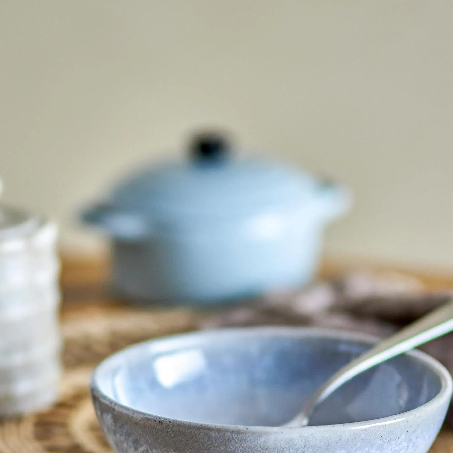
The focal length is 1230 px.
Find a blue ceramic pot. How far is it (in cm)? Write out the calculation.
Location: (215, 226)
Endpoints: (87, 222), (348, 206)
Size in pixels = √((348 - 87)² + (222 - 206)²) = 261 px
Physical size ≈ 16.0 cm
Depth = focal length · physical size / size in pixels = 1230 · 16.0 / 261 = 75.4 cm
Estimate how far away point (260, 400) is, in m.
0.531
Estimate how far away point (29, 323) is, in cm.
56.2
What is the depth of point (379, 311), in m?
0.591
